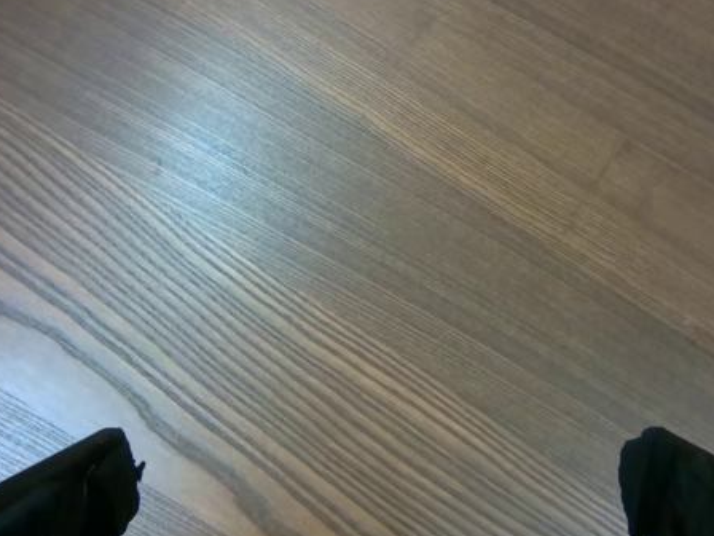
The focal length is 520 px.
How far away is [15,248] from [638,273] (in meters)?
0.415

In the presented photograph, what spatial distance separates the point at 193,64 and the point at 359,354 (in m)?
0.231

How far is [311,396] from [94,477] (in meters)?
0.250

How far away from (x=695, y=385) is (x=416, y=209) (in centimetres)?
22.3

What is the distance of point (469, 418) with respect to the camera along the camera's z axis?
32.9 centimetres

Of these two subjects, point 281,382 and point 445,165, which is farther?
point 445,165

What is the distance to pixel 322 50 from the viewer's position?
1.219 ft

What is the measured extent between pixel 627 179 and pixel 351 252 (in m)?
0.204

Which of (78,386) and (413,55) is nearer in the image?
(78,386)

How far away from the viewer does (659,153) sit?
1.187 ft

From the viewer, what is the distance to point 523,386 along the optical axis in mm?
333

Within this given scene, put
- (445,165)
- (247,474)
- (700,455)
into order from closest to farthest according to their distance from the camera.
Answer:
(700,455) → (247,474) → (445,165)

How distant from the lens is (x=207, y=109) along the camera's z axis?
36.2cm

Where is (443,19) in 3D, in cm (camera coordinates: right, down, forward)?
(6.4, -18.2, 37.7)

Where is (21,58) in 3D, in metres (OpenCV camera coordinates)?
(-0.229, -0.143, 0.367)

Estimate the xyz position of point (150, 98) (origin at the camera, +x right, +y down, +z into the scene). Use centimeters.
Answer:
(-14.1, -11.6, 36.3)

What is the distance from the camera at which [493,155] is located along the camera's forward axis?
36.0cm

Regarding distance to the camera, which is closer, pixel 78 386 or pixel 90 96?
pixel 78 386

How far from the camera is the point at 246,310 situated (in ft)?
1.112

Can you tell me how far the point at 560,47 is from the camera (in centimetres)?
37.5

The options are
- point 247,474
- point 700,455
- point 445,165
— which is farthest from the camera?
point 445,165

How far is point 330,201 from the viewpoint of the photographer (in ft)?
1.156

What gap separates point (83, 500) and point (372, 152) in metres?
0.304
